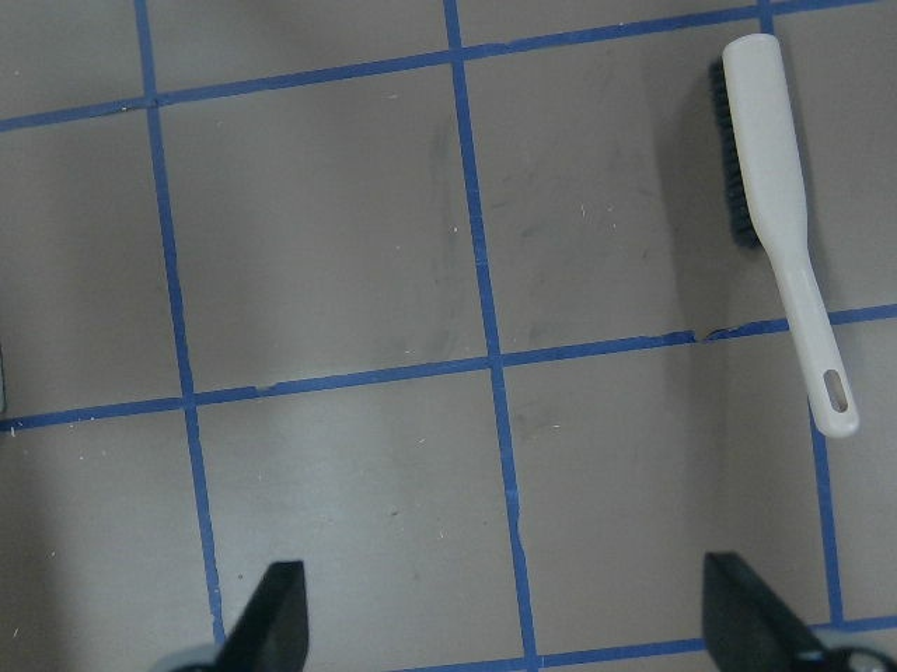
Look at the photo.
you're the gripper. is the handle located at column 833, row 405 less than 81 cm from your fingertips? yes
